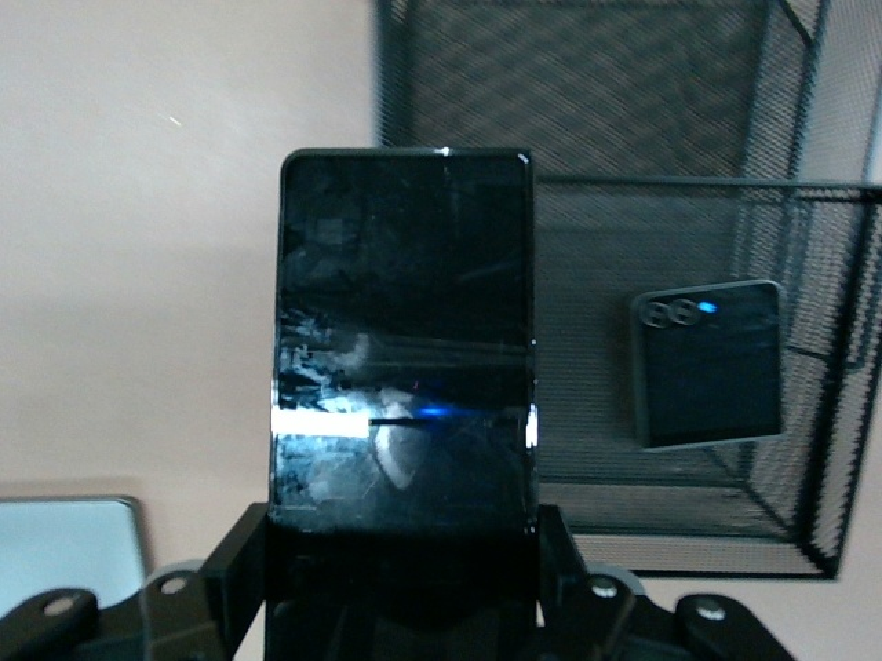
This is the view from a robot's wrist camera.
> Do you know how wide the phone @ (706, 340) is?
About 7.0 centimetres
